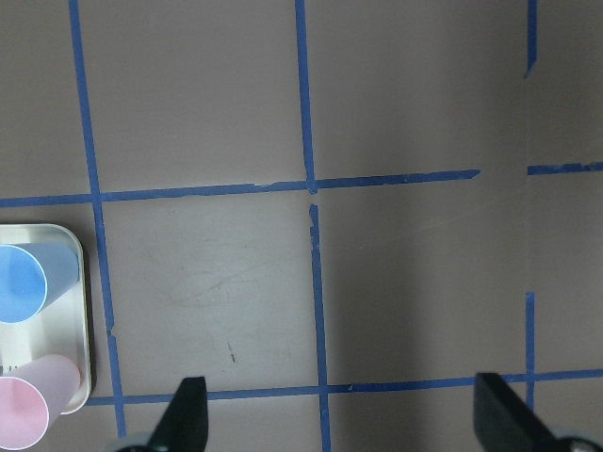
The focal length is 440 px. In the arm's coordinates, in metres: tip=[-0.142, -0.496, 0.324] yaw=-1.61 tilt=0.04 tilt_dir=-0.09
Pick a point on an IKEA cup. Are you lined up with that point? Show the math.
IKEA cup: pixel (34, 291)
Spot straight below the gripper: (317, 256)
Gap right in the image ≈ -0.309 m
Gap up in the image ≈ -0.030 m
Image right, in the arm's axes = (cos(yaw), sin(yaw)) = (cos(-1.61), sin(-1.61)) = (-0.039, -0.999)
Image up, in the arm's axes = (-sin(yaw), cos(yaw)) = (0.999, -0.039)
Move = gap right × image right + gap up × image up = -0.309 × (-0.039, -0.999) + (-0.030) × (0.999, -0.039) = (-0.018, 0.310) m
Goal = tip + move = (-0.142, -0.496) + (-0.018, 0.310) = (-0.160, -0.186) m
Length of the move = √((-0.018)² + 0.310²) = 0.311 m
Lined up (within 0.02 m)? 0.311 ≥ 0.02, so no
